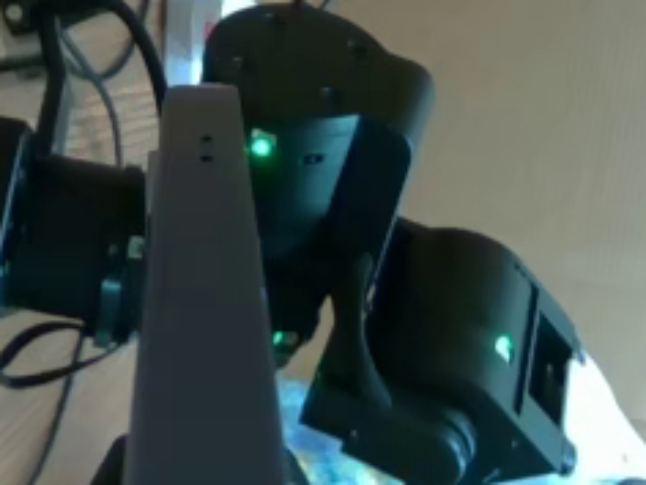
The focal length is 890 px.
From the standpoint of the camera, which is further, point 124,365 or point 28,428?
point 124,365

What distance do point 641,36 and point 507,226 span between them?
0.805 feet

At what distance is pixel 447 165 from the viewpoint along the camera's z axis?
3.384 feet

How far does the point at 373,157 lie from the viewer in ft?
0.86

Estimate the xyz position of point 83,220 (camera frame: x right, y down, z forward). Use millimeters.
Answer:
(-80, -7, 289)

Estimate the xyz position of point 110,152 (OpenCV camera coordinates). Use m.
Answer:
(-0.144, -0.061, 0.586)

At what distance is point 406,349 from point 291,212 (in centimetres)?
6.0

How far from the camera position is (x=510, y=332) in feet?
1.02

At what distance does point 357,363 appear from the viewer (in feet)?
0.94

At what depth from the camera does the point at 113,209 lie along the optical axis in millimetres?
292

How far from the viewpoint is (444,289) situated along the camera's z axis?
30.8 centimetres

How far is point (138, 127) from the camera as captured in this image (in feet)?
2.03

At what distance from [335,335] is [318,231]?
3.6 centimetres

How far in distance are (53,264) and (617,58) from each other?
2.620 feet

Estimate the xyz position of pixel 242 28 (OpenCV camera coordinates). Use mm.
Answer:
(-25, -64, 262)

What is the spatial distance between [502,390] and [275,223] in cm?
9.0

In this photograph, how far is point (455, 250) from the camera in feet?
1.06

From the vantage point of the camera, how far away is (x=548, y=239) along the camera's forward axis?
1.03 metres

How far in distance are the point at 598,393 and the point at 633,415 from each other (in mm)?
763
